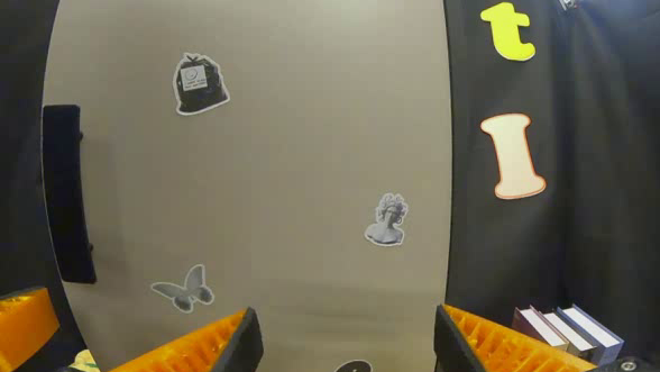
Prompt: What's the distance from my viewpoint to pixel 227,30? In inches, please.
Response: 10.0 in

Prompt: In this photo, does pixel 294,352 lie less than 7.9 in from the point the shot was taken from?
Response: no

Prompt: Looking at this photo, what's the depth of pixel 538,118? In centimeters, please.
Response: 97.1 cm

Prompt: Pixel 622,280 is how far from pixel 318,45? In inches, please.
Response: 40.4 in

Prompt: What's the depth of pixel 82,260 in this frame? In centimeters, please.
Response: 23.3 cm

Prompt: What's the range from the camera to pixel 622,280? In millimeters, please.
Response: 720 mm

